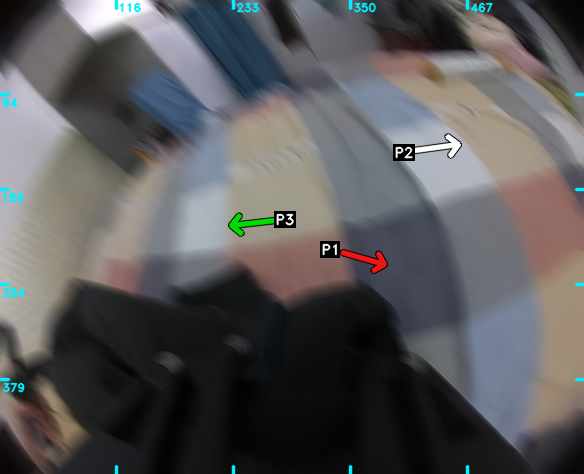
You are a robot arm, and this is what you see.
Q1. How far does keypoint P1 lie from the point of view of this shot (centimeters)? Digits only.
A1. 28.9

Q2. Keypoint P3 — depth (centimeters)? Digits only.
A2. 46.3

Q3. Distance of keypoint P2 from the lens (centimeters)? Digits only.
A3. 29.9

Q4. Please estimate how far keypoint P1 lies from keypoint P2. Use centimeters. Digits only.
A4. 28.2

